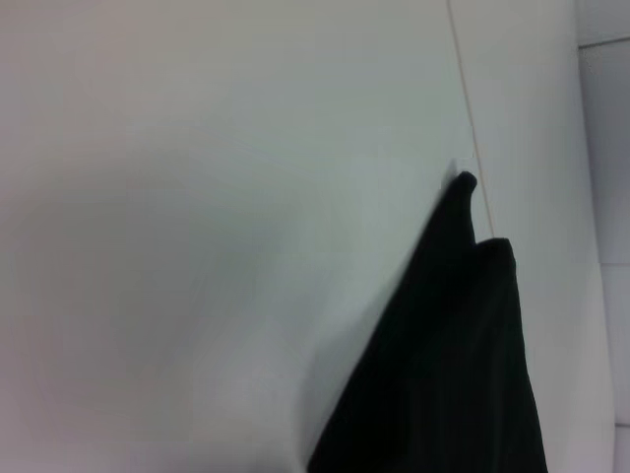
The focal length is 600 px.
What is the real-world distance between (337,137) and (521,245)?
319mm

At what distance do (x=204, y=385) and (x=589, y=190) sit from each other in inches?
35.97

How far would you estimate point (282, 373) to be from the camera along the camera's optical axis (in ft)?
0.600

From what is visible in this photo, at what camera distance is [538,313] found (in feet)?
1.786

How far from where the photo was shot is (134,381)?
131 millimetres

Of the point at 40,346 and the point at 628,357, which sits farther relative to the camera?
the point at 628,357

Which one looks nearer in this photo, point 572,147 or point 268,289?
point 268,289

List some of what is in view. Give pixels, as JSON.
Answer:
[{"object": "shirt", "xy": [453, 365]}]

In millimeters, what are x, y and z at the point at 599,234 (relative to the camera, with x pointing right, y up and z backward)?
(481, 11, -999)

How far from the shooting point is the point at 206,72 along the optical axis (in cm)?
15.6

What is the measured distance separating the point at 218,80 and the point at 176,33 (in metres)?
0.017

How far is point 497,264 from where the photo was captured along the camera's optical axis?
341mm

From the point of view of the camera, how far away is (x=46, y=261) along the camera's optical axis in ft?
0.372

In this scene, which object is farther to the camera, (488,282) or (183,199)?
(488,282)

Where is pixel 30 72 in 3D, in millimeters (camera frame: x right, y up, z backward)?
(-51, 31, -112)

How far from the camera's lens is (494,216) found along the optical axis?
419 mm

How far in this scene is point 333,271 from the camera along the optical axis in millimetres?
214

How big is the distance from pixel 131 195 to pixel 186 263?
23 millimetres
